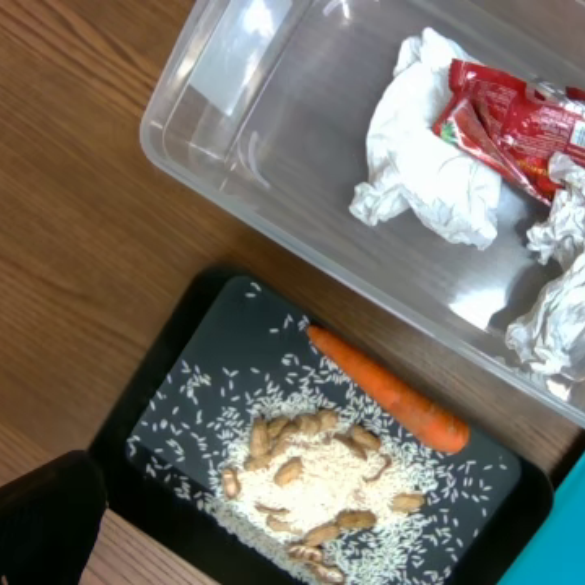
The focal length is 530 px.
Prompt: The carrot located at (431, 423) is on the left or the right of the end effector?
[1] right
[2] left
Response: 1

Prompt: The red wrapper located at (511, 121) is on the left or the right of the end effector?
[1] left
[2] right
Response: 2

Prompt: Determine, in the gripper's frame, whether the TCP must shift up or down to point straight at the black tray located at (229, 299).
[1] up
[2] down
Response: 2

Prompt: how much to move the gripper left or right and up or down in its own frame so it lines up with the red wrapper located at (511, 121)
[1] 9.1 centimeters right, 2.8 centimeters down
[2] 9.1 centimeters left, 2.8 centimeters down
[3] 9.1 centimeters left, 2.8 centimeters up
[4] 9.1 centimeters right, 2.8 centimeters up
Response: 4

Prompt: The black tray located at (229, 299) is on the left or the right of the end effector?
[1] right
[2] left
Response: 2

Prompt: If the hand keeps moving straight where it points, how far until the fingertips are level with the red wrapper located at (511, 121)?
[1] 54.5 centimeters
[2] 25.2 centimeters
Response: 2

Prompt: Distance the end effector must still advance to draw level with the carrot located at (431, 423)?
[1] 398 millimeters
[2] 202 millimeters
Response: 2

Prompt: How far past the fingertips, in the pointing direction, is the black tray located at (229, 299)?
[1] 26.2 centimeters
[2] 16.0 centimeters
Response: 1

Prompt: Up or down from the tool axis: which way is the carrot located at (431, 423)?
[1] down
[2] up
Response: 1

